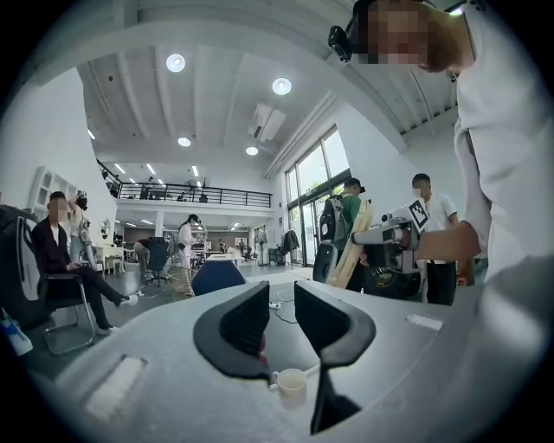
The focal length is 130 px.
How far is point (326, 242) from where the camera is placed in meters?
1.264

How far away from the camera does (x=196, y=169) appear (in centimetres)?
609.6

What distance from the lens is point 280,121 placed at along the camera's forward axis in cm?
411.0

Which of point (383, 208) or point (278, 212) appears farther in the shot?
point (278, 212)

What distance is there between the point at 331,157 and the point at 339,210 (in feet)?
10.941

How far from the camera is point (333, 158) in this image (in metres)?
3.667

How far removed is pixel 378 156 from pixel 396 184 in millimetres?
715

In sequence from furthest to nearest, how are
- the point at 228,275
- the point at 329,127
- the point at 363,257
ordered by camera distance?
the point at 329,127 > the point at 228,275 > the point at 363,257

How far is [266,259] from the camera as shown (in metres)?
6.234

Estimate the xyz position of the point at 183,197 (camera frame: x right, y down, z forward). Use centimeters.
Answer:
(-451.3, -92.7, 540.8)

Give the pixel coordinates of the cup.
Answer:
[290,381]

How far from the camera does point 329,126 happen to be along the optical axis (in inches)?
140.00

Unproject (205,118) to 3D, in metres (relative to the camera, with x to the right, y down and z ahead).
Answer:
(-3.037, -4.137, 4.241)

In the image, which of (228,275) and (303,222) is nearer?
(228,275)

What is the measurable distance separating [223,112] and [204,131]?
4.528 ft

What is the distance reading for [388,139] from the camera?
1475 millimetres

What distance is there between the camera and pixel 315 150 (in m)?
4.470

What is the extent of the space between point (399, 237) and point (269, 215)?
6.508 metres
